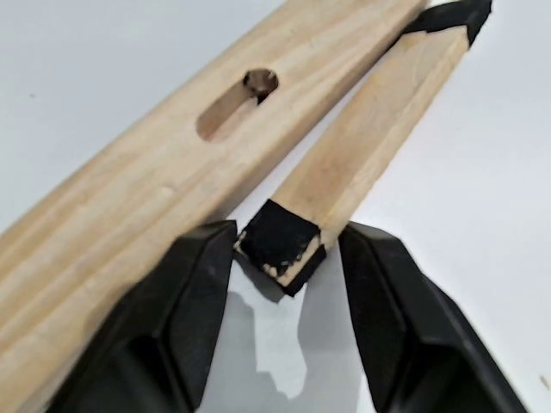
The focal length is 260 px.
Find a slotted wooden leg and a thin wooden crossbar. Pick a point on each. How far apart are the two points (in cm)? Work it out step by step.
Slotted wooden leg: at (173, 164), depth: about 9.2 cm
Thin wooden crossbar: at (362, 146), depth: about 9.9 cm
Offset in the image plane: about 6.9 cm
Depth offset = 9.9 - 9.2 = 0.7 cm
Straight-line distance = sqrt(offset in the image plane^2 + depth offset^2) = sqrt(6.9^2 + 0.7^2) = 6.9 cm
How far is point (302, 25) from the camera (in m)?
0.114
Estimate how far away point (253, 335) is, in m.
0.093
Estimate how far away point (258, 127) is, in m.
0.098
